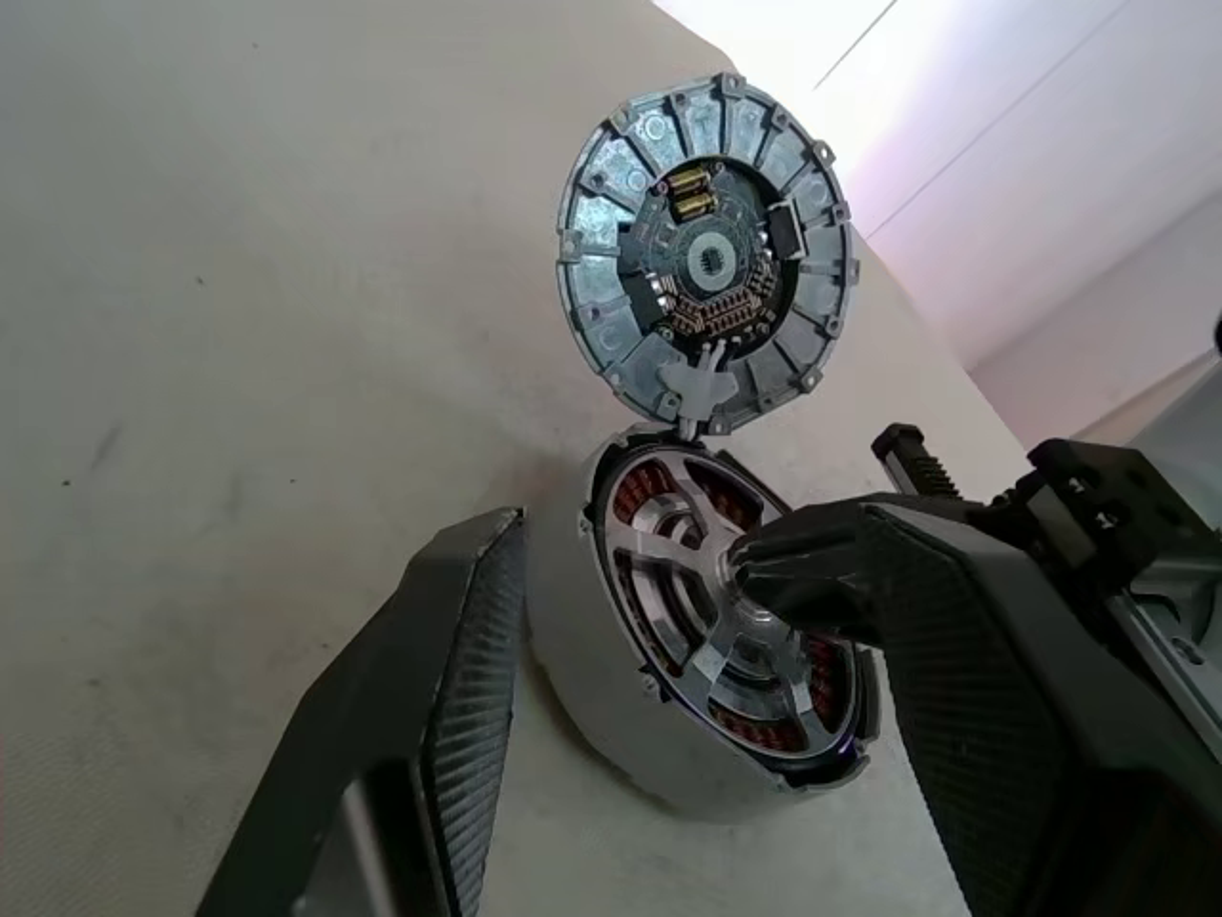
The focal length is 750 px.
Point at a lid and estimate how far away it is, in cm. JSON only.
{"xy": [707, 268], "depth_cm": 19.8}
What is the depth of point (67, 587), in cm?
11.2
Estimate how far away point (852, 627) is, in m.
0.146
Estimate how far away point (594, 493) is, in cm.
16.5
